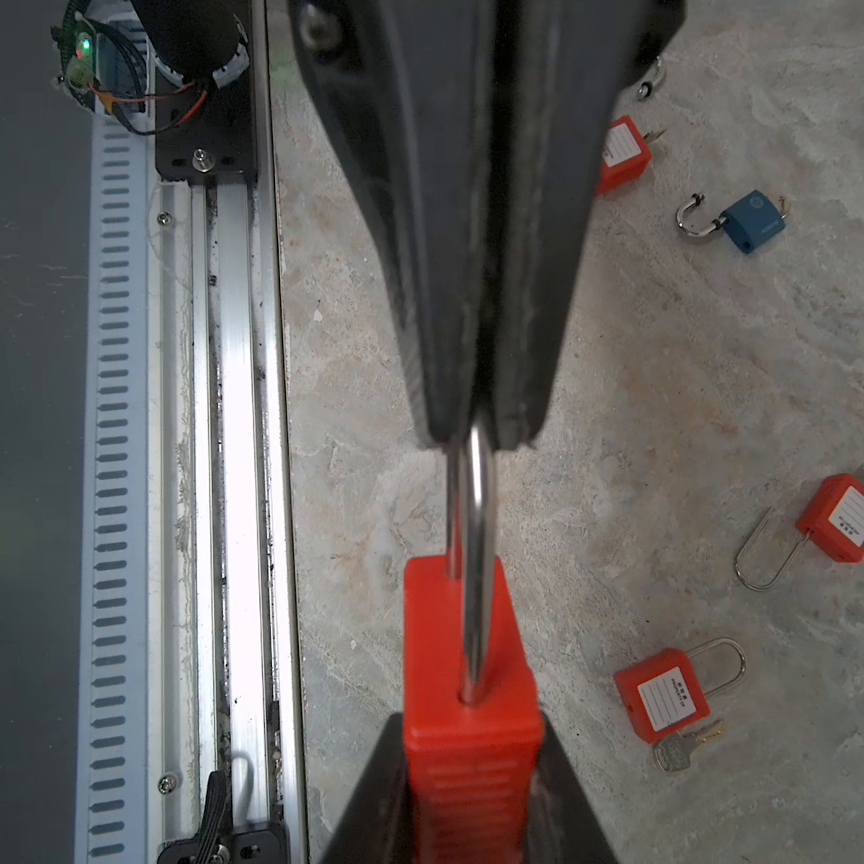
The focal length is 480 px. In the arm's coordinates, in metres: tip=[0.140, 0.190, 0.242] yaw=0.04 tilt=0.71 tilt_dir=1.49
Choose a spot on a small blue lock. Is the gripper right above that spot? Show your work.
Small blue lock: at (751, 220)
Spot straight below the gripper: (449, 744)
Error right in the picture ≈ 0.259 m
Error up in the picture ≈ 0.289 m
Picture right, in the arm's axes = (cos(yaw), sin(yaw)) = (cos(0.04), sin(0.04)) = (0.999, 0.040)
Picture up, in the arm's axes = (-sin(yaw), cos(yaw)) = (-0.040, 0.999)
Move = error right × picture right + error up × picture up = 0.259 × (0.999, 0.040) + 0.289 × (-0.040, 0.999) = (0.247, 0.299) m
Target = tip + move = (0.140, 0.190) + (0.247, 0.299) = (0.387, 0.489) m
Distance to move = √(0.247² + 0.299²) = 0.388 m
Lined up (within 0.02 m)? 0.388 ≥ 0.02, so no
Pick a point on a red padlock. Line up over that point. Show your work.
Red padlock: at (660, 685)
Spot straight below the gripper: (449, 744)
Error right in the picture ≈ 0.156 m
Error up in the picture ≈ -0.029 m (measured in the arm's xy plane; from this camera angle, the point appears above the landing spot)
Picture right, in the arm's axes = (cos(yaw), sin(yaw)) = (cos(0.04), sin(0.04)) = (0.999, 0.040)
Picture up, in the arm's axes = (-sin(yaw), cos(yaw)) = (-0.040, 0.999)
Move = error right × picture right + error up × picture up = 0.156 × (0.999, 0.040) + (-0.029) × (-0.040, 0.999) = (0.157, -0.023) m
Target = tip + move = (0.140, 0.190) + (0.157, -0.023) = (0.297, 0.167) m
Distance to move = √(0.157² + (-0.023)²) = 0.159 m
Lined up before the move (within 0.02 m)? 0.159 ≥ 0.02, so no
